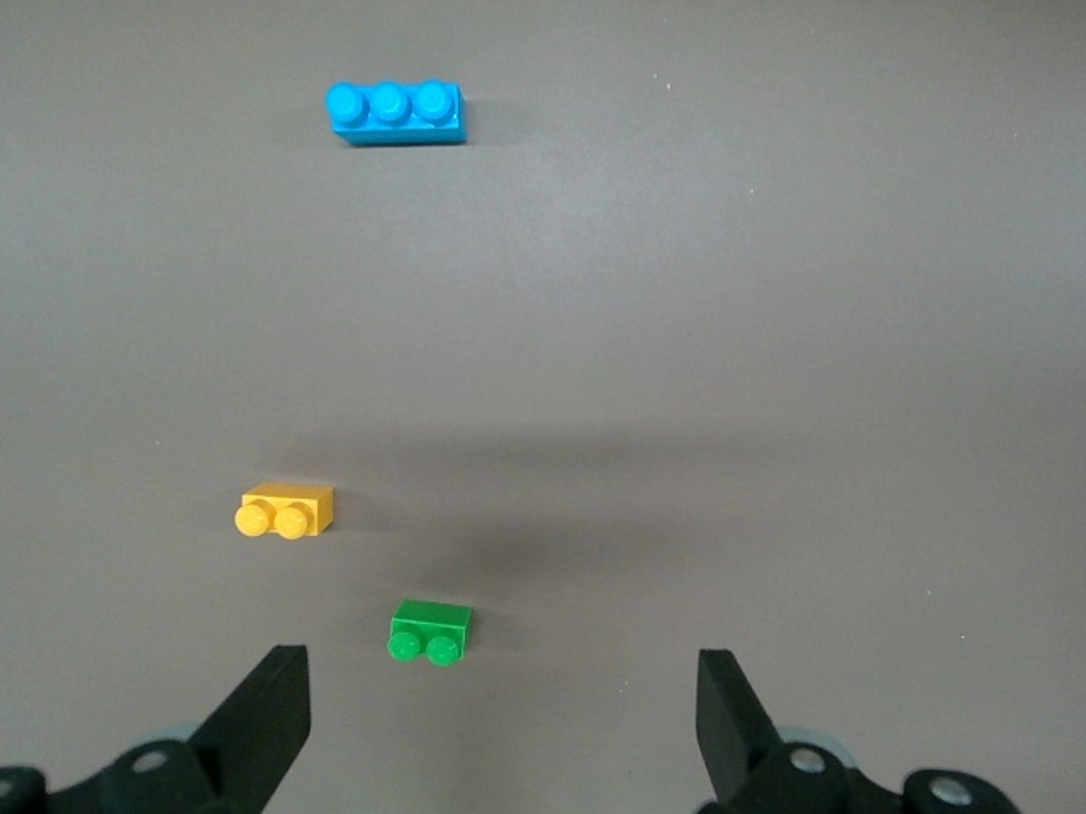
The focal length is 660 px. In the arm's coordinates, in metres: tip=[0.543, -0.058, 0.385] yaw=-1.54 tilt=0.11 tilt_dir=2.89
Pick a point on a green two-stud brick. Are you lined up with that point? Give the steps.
Green two-stud brick: pixel (431, 635)
Where the gripper would land: (550, 396)
Gap right in the image ≈ -0.101 m
Gap up in the image ≈ -0.190 m
Image right, in the arm's axes = (cos(yaw), sin(yaw)) = (cos(-1.54), sin(-1.54)) = (0.031, -1.000)
Image up, in the arm's axes = (-sin(yaw), cos(yaw)) = (1.000, 0.031)
Move = gap right · image right + gap up · image up = -0.101 · (0.031, -1.000) + (-0.190) · (1.000, 0.031) = (-0.193, 0.095) m
New position = tip + move = (0.543, -0.058) + (-0.193, 0.095) = (0.350, 0.037) m
Length of the move = √((-0.193)² + 0.095²) = 0.215 m
Lined up (within 0.02 m)? 0.215 ≥ 0.02, so no
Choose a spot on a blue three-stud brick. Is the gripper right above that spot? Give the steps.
Blue three-stud brick: pixel (396, 114)
Where the gripper would land: (550, 396)
Gap right in the image ≈ -0.105 m
Gap up in the image ≈ 0.215 m
Image right, in the arm's axes = (cos(yaw), sin(yaw)) = (cos(-1.54), sin(-1.54)) = (0.031, -1.000)
Image up, in the arm's axes = (-sin(yaw), cos(yaw)) = (1.000, 0.031)
Move = gap right · image right + gap up · image up = -0.105 · (0.031, -1.000) + 0.215 · (1.000, 0.031) = (0.212, 0.112) m
New position = tip + move = (0.543, -0.058) + (0.212, 0.112) = (0.755, 0.054) m
Length of the move = √(0.212² + 0.112²) = 0.240 m
Lined up (within 0.02 m)? 0.240 ≥ 0.02, so no
